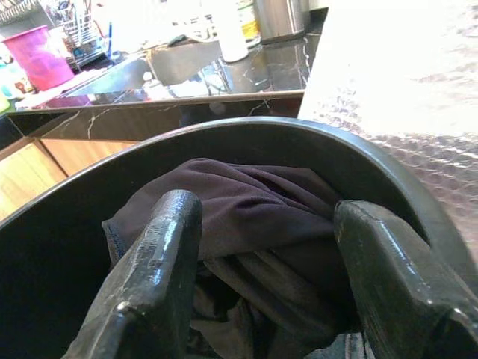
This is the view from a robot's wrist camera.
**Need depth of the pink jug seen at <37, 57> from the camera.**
Around 111.0cm.

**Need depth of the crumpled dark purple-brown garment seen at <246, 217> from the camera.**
Around 15.4cm.

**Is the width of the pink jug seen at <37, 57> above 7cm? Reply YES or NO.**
YES.

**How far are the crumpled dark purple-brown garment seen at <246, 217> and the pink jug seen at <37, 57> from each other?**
Around 130.3cm.

